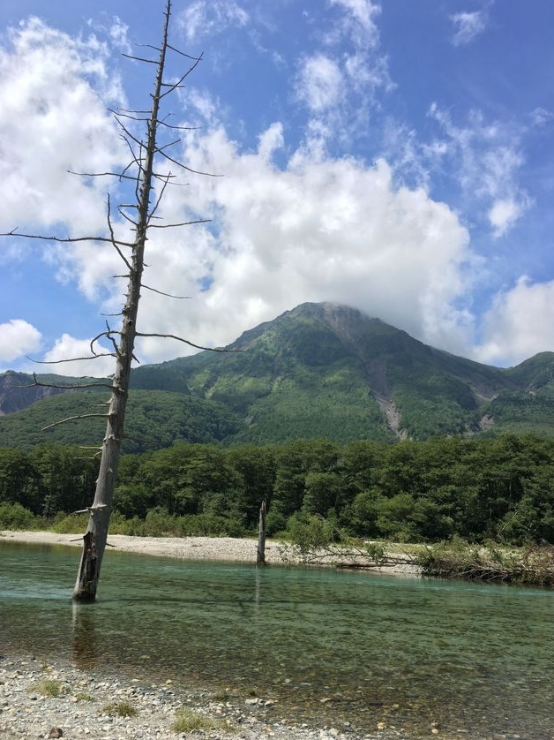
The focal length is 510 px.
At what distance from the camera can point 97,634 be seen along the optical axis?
12.0 m

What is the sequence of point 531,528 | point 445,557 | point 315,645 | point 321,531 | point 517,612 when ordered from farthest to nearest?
point 531,528 → point 321,531 → point 445,557 → point 517,612 → point 315,645

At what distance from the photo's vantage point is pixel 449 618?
17.6 meters

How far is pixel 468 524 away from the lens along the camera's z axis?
224ft

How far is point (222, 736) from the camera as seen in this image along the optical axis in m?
6.36

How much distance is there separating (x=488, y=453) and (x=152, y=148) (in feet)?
231

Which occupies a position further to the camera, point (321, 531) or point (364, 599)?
point (321, 531)

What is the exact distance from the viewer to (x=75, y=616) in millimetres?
13769

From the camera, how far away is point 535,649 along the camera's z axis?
43.7 feet

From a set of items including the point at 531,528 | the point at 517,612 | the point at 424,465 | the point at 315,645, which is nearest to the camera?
the point at 315,645

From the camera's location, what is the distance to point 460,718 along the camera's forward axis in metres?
7.62

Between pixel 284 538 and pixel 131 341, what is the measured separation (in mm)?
47927

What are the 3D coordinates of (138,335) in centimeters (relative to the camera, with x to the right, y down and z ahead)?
(-443, -111, 1628)

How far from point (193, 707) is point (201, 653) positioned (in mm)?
3564

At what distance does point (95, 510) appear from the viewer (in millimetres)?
15240

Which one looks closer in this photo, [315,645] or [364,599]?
[315,645]

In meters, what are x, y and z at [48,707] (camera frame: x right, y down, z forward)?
(-3.13, 4.63, 6.99)

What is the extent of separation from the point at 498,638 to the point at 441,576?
22760 millimetres

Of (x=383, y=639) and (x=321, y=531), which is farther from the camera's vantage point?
(x=321, y=531)

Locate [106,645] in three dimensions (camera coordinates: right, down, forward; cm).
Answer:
(-365, 590, 1090)

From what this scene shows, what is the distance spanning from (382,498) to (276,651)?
6387 centimetres

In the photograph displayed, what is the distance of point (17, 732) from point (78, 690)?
185 cm

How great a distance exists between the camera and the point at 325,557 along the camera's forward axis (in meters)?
41.2
